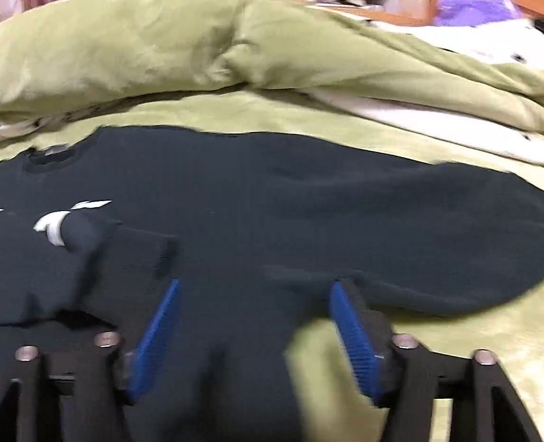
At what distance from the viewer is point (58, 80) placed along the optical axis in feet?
1.153

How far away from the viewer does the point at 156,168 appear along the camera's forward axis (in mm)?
305

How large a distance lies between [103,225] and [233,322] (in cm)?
14.9

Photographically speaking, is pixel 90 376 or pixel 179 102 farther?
pixel 179 102

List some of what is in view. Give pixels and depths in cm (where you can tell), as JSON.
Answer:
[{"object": "purple plush toy", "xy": [473, 4]}, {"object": "duvet", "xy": [156, 42], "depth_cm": 39.6}, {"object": "folded sleeve cuff", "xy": [150, 255], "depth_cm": 22.2}]

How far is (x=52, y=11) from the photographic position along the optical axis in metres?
0.339

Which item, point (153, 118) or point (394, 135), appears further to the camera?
point (153, 118)

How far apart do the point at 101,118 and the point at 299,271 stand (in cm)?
43.4

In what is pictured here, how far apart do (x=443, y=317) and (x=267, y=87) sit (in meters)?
0.414

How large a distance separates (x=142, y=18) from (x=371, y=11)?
85.7cm

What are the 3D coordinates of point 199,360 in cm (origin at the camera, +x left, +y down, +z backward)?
(4.4, 8.6, -16.2)

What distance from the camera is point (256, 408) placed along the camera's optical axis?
13.9 cm

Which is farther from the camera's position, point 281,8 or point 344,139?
point 281,8

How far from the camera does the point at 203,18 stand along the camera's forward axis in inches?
15.97

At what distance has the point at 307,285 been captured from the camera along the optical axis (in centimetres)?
17.7

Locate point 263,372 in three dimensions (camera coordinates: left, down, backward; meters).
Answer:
(0.004, 0.087, -0.152)

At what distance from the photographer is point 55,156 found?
0.339 metres

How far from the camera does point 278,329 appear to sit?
0.546 ft
